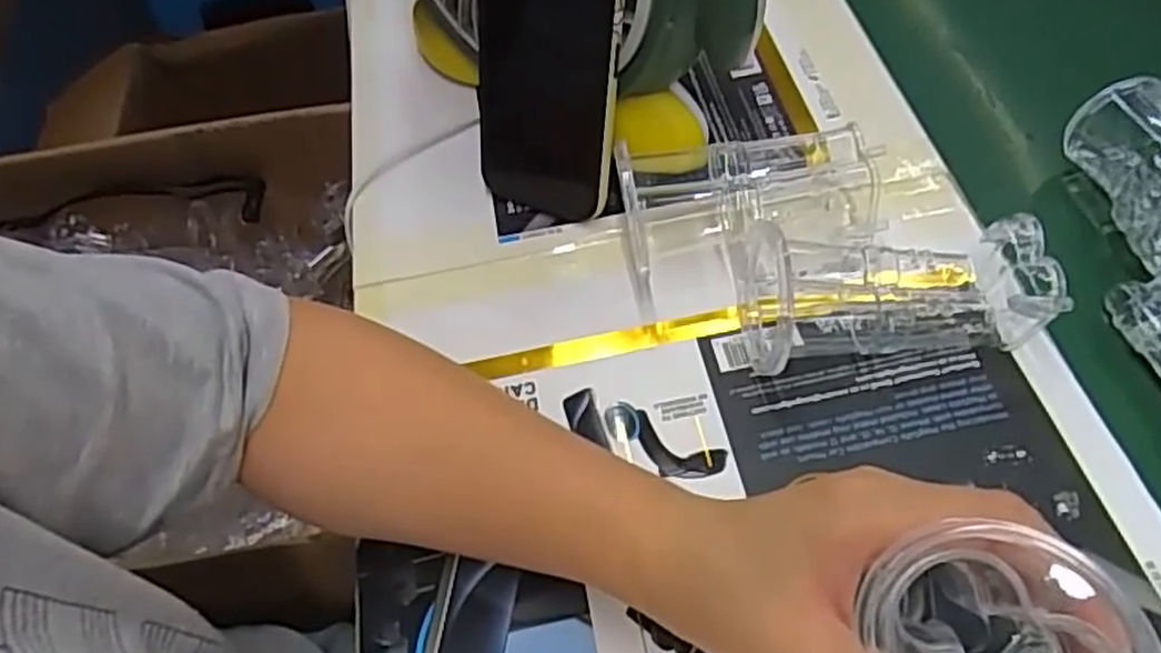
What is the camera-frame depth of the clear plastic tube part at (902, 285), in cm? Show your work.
Opposite edges: (738, 302), (1060, 264)
True size across the line of sight ≈ 15.1 cm
Size in pixels = √((1060 − 738)² + (302 − 264)²) = 324 px
Focal length ≈ 830 px
Distance = focal length × true size ÷ size in pixels = 830 × 15.1 ÷ 324 = 38.7 cm
